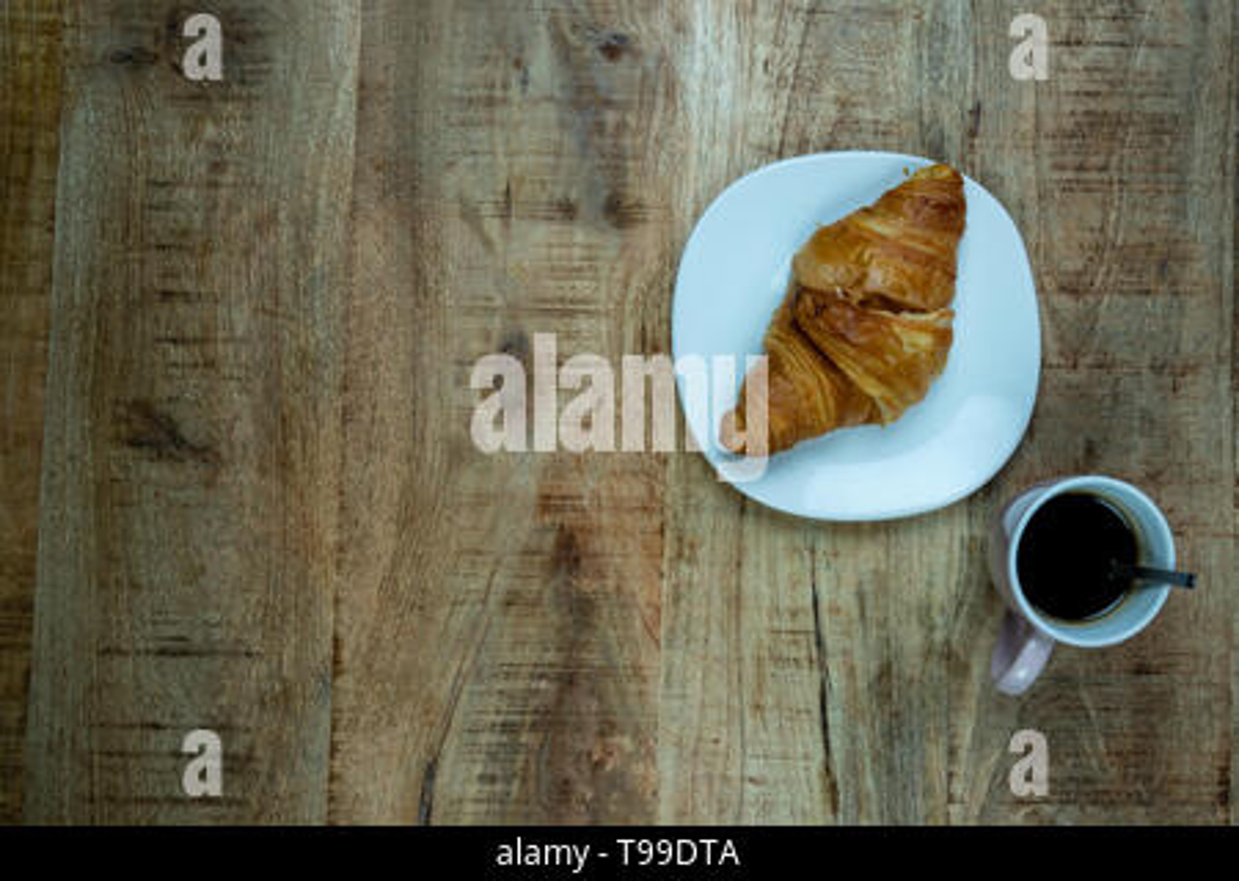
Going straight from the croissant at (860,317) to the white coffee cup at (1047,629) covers 173 mm.
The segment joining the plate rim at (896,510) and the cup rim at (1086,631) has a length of 109 mm.
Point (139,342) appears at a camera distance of 769 mm.
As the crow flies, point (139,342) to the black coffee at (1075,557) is 496 mm.
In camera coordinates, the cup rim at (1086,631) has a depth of 685 mm.
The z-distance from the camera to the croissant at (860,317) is 699 mm.
